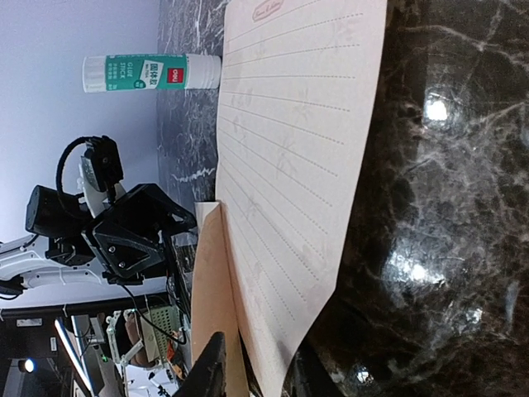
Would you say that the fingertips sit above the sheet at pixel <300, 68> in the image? no
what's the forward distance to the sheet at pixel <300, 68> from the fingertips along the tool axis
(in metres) approximately 0.041 metres
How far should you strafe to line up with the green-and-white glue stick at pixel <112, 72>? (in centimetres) 9.9 centimetres left
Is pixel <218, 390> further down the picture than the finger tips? yes
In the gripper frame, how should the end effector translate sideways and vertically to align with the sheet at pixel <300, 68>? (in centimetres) 1.5 centimetres right; 8.9 centimetres up
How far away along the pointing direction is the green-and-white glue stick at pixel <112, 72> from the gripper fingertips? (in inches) approximately 4.8 inches
